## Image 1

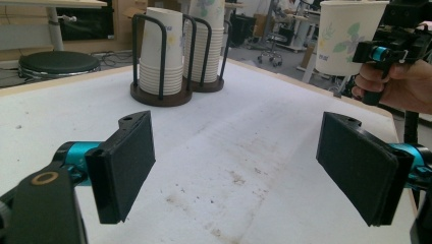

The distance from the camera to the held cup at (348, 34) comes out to 25.1 centimeters.
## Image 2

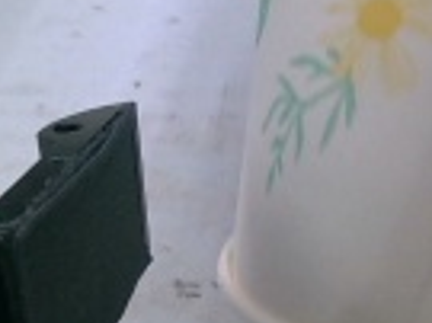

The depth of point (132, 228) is 10.9 centimeters.
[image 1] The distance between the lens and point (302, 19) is 383.3 centimeters.
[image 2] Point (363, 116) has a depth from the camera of 9.8 centimeters.
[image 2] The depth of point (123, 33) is 27.7 centimeters.
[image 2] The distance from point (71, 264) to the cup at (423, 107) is 5.1 centimeters.
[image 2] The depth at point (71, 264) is 8.8 centimeters.
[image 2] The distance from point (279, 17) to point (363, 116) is 2.1 centimeters.
